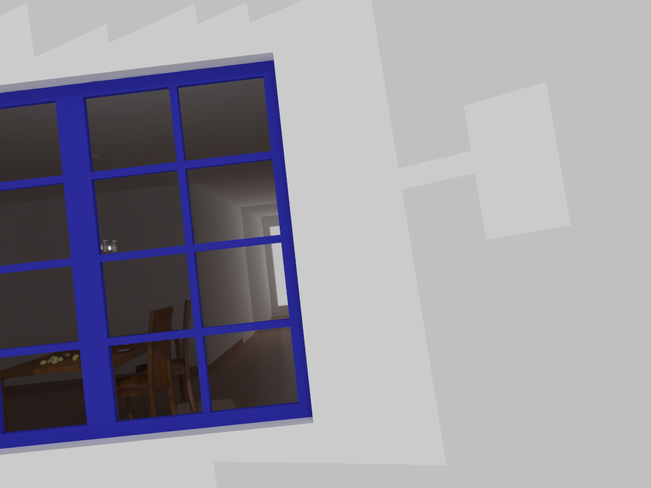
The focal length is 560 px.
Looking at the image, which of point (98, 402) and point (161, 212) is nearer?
point (98, 402)

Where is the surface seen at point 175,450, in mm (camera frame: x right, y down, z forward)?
(-575, 791, 2156)

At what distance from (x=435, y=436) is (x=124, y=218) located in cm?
623

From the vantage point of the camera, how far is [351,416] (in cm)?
214

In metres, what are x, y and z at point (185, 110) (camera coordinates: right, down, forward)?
(-1.01, -0.97, 4.09)

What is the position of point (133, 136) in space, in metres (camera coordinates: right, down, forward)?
(-1.59, -0.89, 4.65)

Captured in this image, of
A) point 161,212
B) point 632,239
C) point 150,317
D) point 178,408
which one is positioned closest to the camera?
point 632,239

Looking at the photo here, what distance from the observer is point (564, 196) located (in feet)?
7.00

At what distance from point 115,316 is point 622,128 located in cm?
671

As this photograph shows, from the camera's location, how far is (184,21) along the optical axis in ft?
7.18

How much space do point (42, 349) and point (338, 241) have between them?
4.15 ft

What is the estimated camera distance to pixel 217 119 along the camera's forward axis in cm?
442

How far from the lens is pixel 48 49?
220 cm

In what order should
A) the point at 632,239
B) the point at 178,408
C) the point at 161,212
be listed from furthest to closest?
the point at 161,212 → the point at 178,408 → the point at 632,239

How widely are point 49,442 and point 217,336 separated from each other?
5.79m

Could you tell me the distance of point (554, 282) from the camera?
2.13 meters

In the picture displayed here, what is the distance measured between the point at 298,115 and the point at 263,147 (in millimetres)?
3582

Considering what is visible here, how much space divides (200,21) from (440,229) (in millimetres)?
1228

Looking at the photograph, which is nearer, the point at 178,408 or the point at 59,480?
the point at 59,480

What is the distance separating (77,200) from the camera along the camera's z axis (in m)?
2.27

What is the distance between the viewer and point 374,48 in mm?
2165

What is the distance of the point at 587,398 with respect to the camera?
211 cm

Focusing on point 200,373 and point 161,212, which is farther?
point 161,212
